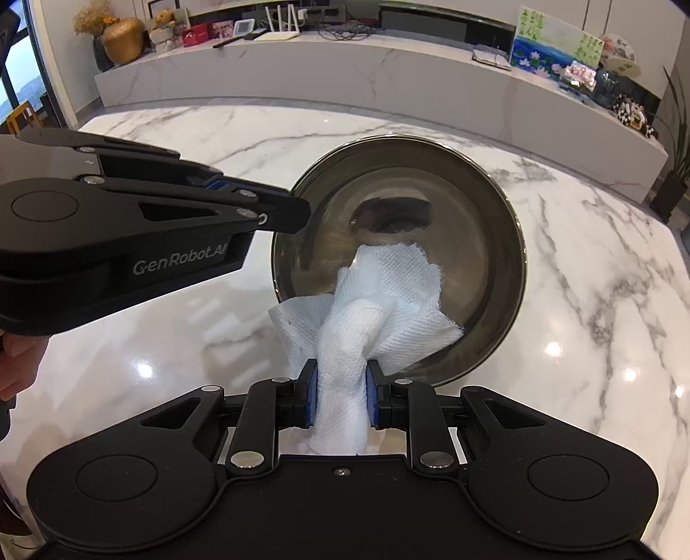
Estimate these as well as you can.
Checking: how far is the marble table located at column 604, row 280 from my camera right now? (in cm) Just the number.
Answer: 23.9
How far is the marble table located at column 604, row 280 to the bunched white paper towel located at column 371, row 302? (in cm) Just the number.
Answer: 26.1
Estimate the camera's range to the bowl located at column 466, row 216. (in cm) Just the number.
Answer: 14.3
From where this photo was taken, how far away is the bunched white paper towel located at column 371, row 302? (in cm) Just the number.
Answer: 14.2
